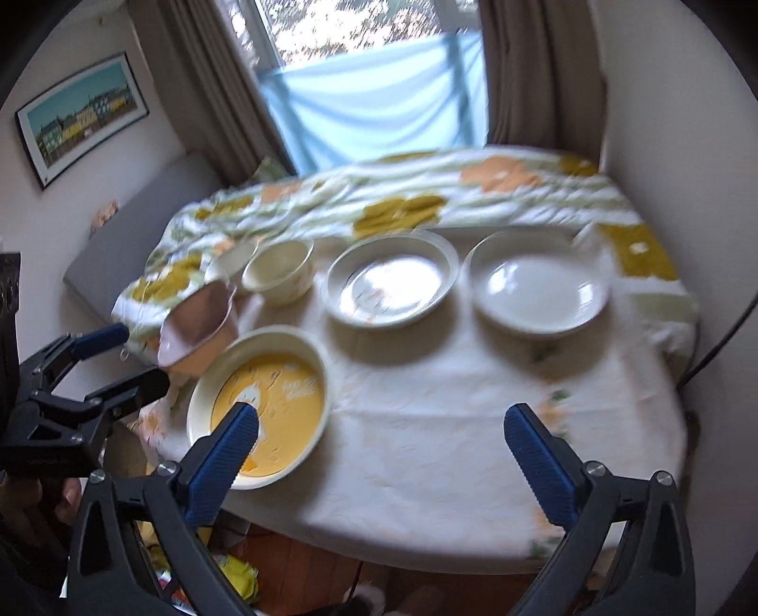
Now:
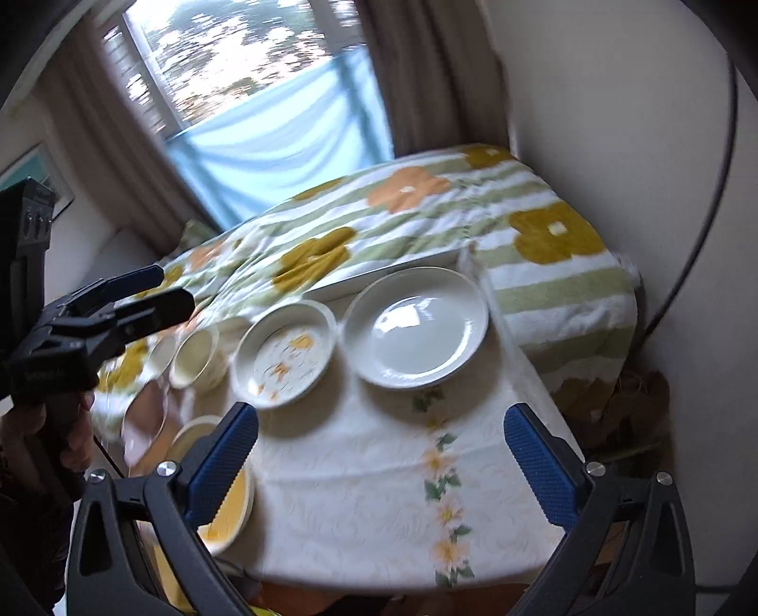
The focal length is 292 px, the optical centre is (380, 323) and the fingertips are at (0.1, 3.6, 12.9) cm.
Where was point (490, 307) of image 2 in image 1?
[610, 281]
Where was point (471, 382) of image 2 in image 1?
[586, 345]
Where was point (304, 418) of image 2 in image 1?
[404, 348]
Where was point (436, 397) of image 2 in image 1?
[553, 352]
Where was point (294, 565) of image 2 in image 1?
[358, 518]
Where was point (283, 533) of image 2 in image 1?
[351, 477]
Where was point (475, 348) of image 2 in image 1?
[595, 312]
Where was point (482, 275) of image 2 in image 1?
[601, 253]
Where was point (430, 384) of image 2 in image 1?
[554, 335]
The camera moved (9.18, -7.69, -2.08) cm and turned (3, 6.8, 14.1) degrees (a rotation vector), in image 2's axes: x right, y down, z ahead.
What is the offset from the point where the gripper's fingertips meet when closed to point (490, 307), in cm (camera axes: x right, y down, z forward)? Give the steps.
Match in image 1: (610, 281)
Lens distortion: too large to triangulate
Estimated depth ≈ 31.6 cm
Right of the camera ≈ 12.5 cm
Down from the camera ≈ -1.9 cm
Offset = (right, down, depth) - fingertips = (12.5, -1.9, 31.6) - (0.1, 3.6, 12.9) = (12.4, -5.5, 18.7) cm
If I closed now, would that point be between the fingertips? no
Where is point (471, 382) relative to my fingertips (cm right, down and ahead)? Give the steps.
Match in image 1: (586, 345)
Lens distortion: too large to triangulate
Estimated depth ≈ 30.4 cm
Right of the camera ≈ 10.0 cm
Down from the camera ≈ 6.5 cm
Offset = (right, down, depth) - fingertips = (10.0, 6.5, 30.4) - (0.1, 3.6, 12.9) = (9.9, 2.9, 17.5) cm
If I closed now, would that point be between the fingertips? no
